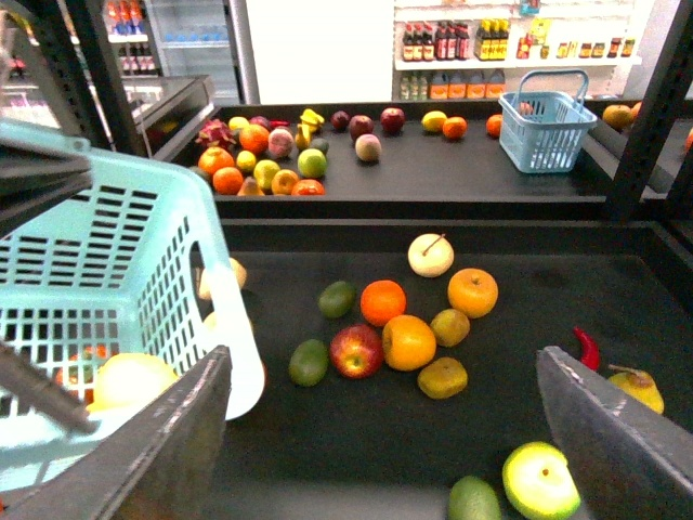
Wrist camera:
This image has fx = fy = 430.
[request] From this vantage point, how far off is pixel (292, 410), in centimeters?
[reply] 63.8 centimeters
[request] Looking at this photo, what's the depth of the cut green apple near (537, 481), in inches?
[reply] 19.0 inches
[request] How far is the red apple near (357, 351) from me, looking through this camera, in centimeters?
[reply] 65.4 centimeters
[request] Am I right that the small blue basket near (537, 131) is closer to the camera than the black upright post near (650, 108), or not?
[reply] Nope
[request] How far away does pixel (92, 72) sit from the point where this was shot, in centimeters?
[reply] 82.7 centimeters
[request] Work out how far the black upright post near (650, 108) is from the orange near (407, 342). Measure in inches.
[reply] 24.1 inches
